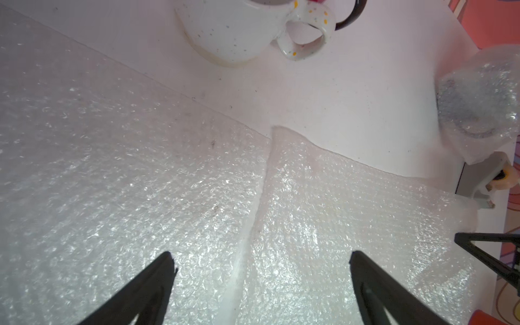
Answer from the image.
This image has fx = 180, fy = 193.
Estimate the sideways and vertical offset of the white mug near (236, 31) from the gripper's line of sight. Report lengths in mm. Left: 15 mm and up: 105 mm.
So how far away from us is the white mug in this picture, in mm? 120 mm.
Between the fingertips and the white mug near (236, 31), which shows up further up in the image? The white mug near (236, 31).
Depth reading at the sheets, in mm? 203 mm.
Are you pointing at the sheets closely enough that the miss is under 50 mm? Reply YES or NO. NO.
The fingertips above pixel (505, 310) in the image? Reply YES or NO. YES.
